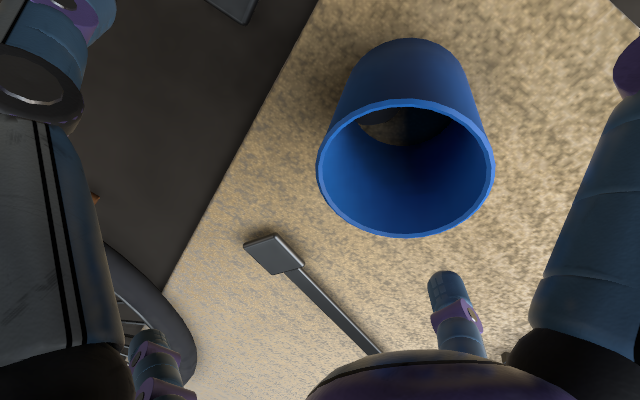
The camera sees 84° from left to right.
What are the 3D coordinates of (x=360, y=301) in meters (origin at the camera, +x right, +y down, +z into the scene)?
(0.044, 0.112, 0.390)

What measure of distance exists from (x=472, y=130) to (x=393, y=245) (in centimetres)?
18.9

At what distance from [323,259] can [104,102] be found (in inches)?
9.21

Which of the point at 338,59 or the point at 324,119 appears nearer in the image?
the point at 338,59

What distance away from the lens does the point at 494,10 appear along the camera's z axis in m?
0.185

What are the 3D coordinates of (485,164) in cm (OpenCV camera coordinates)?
(7.3, -1.6, 15.6)

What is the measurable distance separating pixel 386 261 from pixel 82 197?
29.6 centimetres

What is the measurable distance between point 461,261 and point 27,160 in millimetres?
316

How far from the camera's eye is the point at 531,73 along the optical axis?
20.2 centimetres

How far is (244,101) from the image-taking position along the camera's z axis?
26.0 cm

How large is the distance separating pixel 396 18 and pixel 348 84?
46 millimetres

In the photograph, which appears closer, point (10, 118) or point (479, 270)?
point (10, 118)

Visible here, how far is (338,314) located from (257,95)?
257 millimetres

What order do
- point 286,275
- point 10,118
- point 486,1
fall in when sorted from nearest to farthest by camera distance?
point 10,118 → point 486,1 → point 286,275

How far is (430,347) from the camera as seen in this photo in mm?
426

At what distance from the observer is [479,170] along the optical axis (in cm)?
16.8

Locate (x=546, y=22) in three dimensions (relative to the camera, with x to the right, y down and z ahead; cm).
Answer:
(11.8, -9.2, 18.4)

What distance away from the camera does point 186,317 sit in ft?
1.646

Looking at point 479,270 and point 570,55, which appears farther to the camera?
point 479,270

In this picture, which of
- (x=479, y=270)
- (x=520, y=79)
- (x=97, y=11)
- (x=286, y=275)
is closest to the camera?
(x=97, y=11)

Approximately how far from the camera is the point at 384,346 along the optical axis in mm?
446

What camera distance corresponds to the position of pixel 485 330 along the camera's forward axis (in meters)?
0.380

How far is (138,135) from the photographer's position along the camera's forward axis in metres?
0.302
